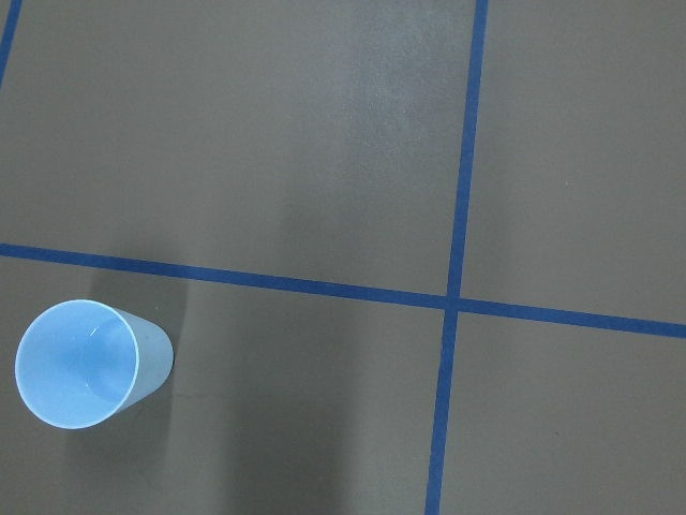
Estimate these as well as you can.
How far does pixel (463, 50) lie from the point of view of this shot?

About 0.404 m from the camera.

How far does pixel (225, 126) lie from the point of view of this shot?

About 0.404 m from the camera.

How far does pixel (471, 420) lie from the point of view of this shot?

About 0.364 m from the camera.

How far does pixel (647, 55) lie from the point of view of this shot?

About 0.396 m from the camera.

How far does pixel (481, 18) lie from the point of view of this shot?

About 0.407 m from the camera.

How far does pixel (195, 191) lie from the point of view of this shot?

About 0.397 m from the camera.

